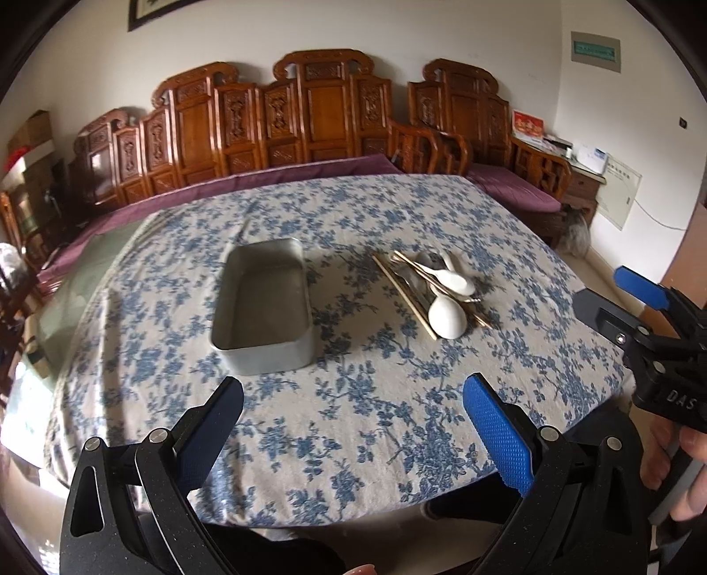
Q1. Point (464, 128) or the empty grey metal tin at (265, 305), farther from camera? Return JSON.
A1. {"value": "point (464, 128)"}

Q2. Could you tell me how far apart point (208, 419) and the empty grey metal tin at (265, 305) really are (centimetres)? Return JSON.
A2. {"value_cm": 31.8}

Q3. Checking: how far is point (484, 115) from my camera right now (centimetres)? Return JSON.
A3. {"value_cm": 123.5}

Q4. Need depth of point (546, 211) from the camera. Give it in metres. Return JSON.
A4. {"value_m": 0.996}

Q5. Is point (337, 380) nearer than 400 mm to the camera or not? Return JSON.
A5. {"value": true}

